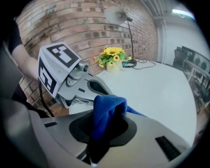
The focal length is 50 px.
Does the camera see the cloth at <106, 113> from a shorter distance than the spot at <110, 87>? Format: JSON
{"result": true}

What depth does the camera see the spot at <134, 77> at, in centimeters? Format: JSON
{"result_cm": 24.8}

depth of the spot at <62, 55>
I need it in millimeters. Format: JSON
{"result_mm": 62}

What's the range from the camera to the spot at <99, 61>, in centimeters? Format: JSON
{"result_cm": 36.4}

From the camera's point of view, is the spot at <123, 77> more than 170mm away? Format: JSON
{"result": true}

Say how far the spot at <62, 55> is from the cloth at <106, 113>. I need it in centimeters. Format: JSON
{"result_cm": 11.3}

